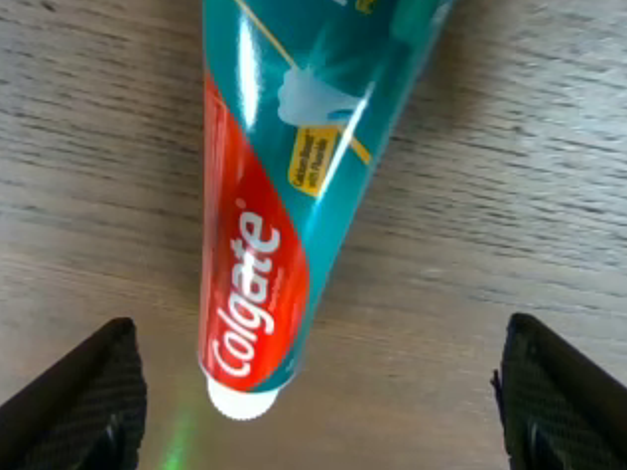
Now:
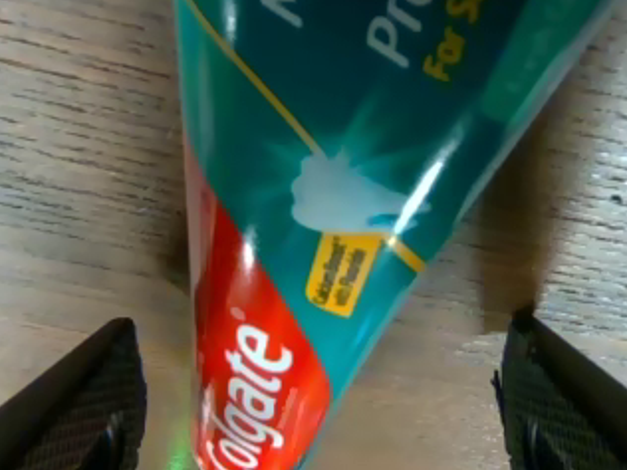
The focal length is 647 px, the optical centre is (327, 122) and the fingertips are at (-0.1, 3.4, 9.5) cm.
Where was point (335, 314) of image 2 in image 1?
[309, 195]
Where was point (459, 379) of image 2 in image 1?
[421, 310]
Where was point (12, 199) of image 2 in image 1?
[63, 144]
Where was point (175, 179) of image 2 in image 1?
[191, 120]
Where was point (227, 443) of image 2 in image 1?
[229, 335]
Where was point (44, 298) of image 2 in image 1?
[77, 240]
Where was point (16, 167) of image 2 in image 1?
[70, 116]
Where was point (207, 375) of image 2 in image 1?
[216, 269]
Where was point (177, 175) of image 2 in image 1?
[194, 114]
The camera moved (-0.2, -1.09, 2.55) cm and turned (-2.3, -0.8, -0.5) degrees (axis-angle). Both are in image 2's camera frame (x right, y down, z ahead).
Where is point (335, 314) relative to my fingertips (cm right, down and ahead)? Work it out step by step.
Same point in image 1: (309, 195)
Lens distortion: small
Without the rotation = (309, 195) rotated by (2.3, 0.8, 0.5) degrees = (318, 169)
Shift in y = 169 - 314 = -145 px
Pixels from centre = 169 - 122 = 47 px
Depth = (focal length × move down - pixels from centre × move ahead) / shift = (647 × (-1.09) - 47 × 2.55) / (-145) = (-705.23 - 119.85) / (-145) = -825.08 / (-145) = 5.7 cm
Right of the camera = (x - centre x) × depth / focal length = (335 - 327) × 5.7 / 647 = 0.1 cm
Down from the camera = (y - centre y) × depth / focal length = (314 - 122) × 5.7 / 647 = 1.7 cm
From the fingertips = (right, down, depth) - fingertips = (0.1, 1.7, 5.7) - (-0.1, 3.4, 9.5) = (0.2, -1.7, -3.8) cm
Would closing now pinch that exact spot? no
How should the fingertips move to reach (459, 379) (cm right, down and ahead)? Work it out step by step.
Same point in image 1: (421, 310)
Lens distortion: small
Without the rotation = (421, 310) rotated by (2.3, 0.8, 0.5) degrees = (428, 283)
Shift in y = 283 - 379 = -96 px
Pixels from centre = 283 - 122 = 161 px
Depth = (focal length × move down - pixels from centre × move ahead) / shift = (647 × (-1.09) - 161 × 2.55) / (-96) = (-705.23 - 410.55) / (-96) = -1115.78 / (-96) = 11.6 cm
Right of the camera = (x - centre x) × depth / focal length = (459 - 327) × 11.6 / 647 = 2.4 cm
Down from the camera = (y - centre y) × depth / focal length = (379 - 122) × 11.6 / 647 = 4.6 cm
From the fingertips = (right, down, depth) - fingertips = (2.4, 4.6, 11.6) - (-0.1, 3.4, 9.5) = (2.5, 1.2, 2.1) cm
Would closing now pinch that exact spot? no
